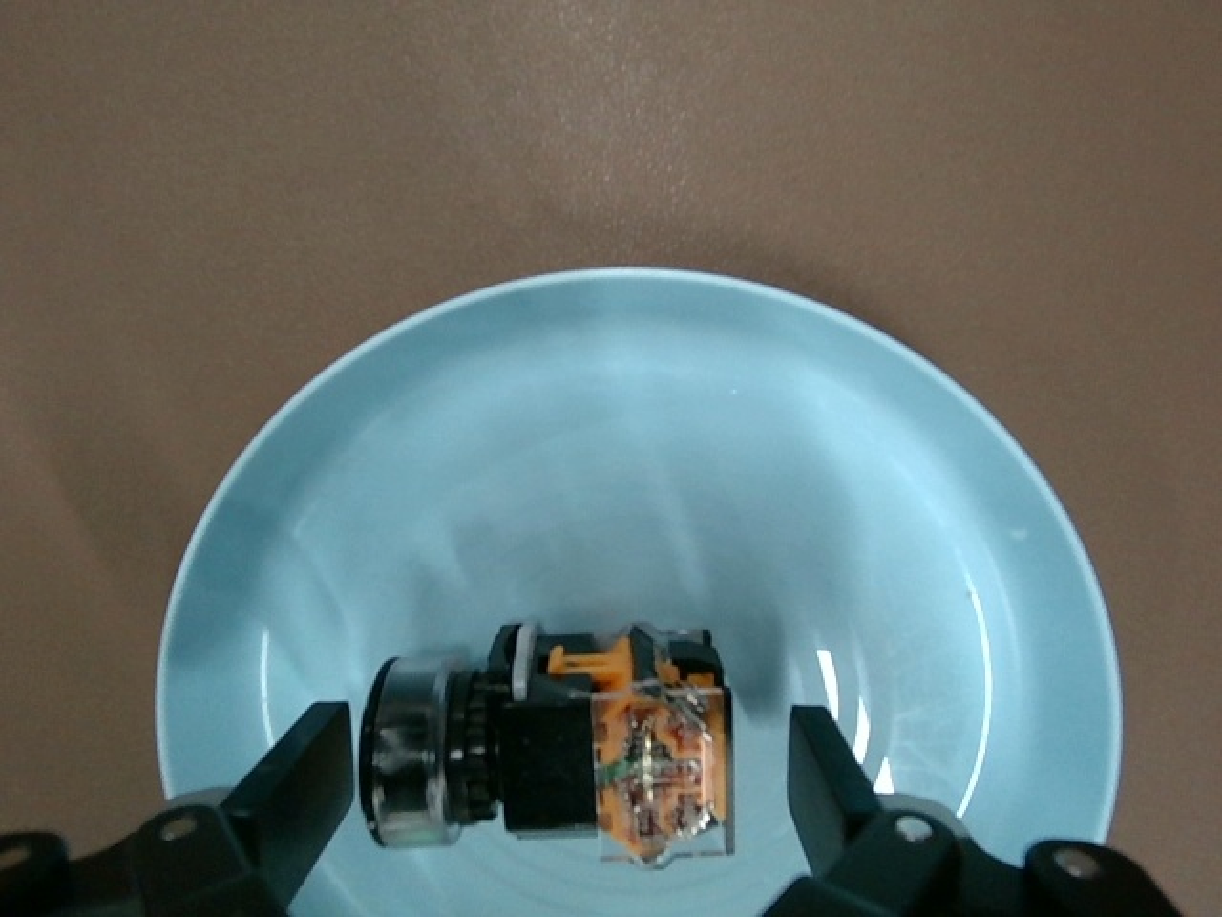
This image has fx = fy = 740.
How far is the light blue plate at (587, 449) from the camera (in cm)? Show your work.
True size: about 17.2 cm
Opposite edges: (174, 593), (1098, 593)
Size in pixels = 1098 - 174 = 924 px
Depth = focal length * true size / size in pixels = 740 * 17.2 / 924 = 13.8 cm
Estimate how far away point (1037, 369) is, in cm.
14.8
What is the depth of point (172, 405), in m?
0.155
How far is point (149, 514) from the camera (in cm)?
16.0
